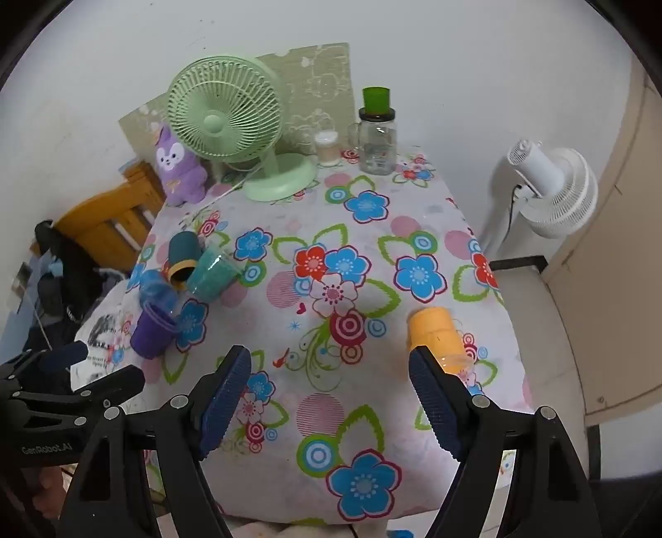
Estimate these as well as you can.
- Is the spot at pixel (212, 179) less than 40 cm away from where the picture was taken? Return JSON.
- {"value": false}
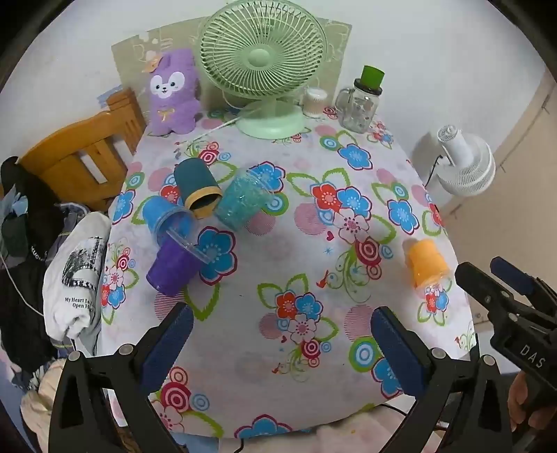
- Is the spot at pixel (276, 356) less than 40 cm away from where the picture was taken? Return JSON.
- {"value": true}
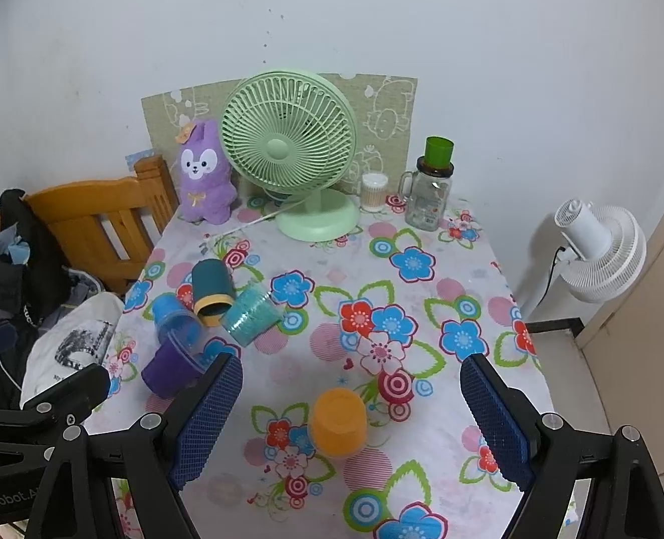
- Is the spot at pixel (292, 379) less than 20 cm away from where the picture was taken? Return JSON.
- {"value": false}
